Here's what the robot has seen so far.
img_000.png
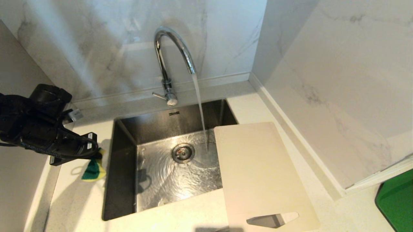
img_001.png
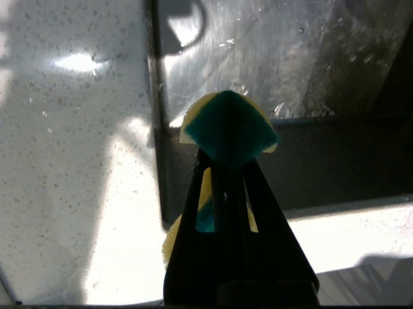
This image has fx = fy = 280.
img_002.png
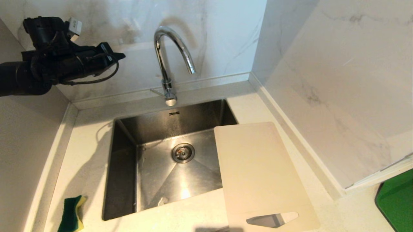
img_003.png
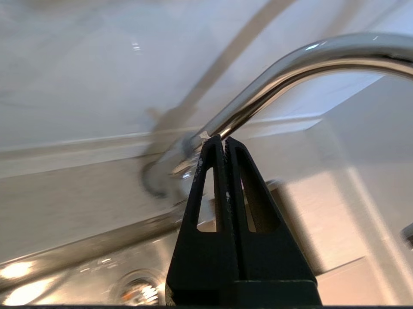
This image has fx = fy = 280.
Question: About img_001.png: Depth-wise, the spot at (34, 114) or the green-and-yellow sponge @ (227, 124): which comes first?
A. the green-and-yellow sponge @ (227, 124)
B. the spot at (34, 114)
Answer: A

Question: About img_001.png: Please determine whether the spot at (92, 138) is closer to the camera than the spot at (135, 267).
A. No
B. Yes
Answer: B

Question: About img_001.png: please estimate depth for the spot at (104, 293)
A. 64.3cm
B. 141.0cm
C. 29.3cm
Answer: C

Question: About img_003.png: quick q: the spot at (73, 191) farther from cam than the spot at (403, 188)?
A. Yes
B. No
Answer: B

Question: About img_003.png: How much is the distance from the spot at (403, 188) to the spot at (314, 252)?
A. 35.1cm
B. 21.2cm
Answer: B

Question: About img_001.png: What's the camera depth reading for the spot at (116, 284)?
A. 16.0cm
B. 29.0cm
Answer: B

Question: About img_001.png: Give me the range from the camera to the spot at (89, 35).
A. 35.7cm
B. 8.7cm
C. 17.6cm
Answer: C

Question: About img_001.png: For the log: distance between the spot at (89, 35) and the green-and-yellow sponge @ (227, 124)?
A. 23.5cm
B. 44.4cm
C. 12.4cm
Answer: C

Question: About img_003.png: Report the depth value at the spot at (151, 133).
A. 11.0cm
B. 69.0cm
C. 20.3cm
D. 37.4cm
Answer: D

